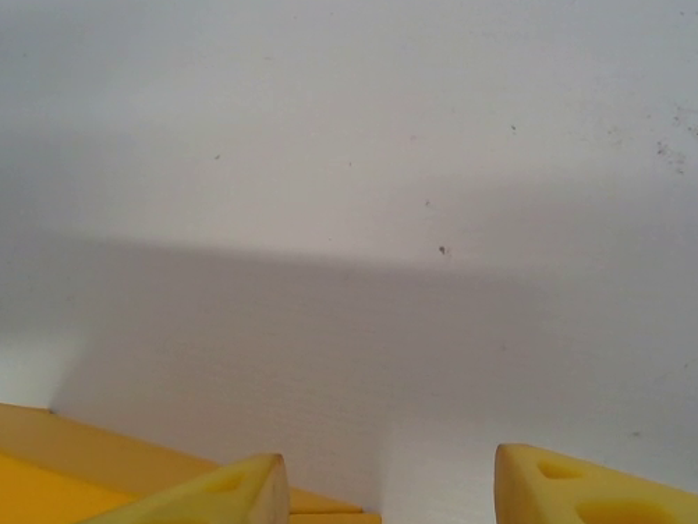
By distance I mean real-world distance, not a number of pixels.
Question: Let me check the distance from pixel (x=70, y=55) to pixel (x=385, y=374).
Answer: about 10in

Question: Which has the lower depth value, pixel (x=326, y=142) or pixel (x=251, y=448)?
Answer: pixel (x=251, y=448)

Question: closest to cam between pixel (x=385, y=374) and pixel (x=70, y=55)?
Answer: pixel (x=385, y=374)

Question: Are the camera and pixel (x=24, y=421) separated by more than 12in? (yes/no)
Answer: no

